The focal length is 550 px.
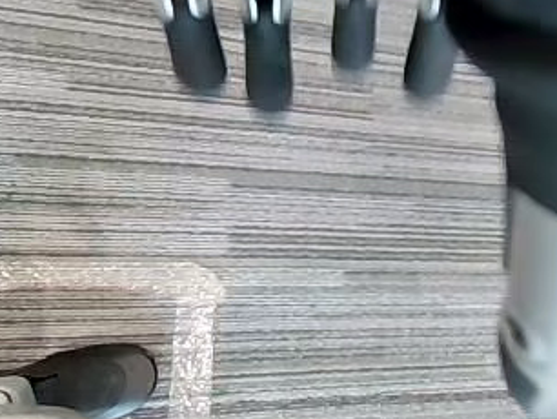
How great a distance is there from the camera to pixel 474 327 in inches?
25.40

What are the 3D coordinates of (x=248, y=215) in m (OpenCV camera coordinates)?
(-0.031, 0.005, 0.591)

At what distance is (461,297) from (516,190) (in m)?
0.588

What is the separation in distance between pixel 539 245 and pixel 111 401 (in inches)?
18.86

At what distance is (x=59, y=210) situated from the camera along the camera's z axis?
54.4 cm

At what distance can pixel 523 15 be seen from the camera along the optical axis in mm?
64

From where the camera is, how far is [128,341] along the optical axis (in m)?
0.551

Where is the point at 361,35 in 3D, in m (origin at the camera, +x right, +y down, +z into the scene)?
(0.028, -0.059, 0.178)

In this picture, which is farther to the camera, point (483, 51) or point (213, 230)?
point (213, 230)

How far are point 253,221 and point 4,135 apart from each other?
0.826 feet

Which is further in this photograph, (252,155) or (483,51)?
(252,155)

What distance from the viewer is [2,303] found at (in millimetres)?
527

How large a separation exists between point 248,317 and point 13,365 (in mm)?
210

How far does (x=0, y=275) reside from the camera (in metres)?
0.528

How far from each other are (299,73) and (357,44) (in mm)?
455

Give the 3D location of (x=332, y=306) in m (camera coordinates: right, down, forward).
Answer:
(0.058, 0.102, 0.604)

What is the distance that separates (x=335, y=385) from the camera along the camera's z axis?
595mm

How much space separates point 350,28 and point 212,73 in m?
0.048

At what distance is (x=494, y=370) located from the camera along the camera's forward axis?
25.37 inches

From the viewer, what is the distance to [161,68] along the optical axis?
1.914 feet
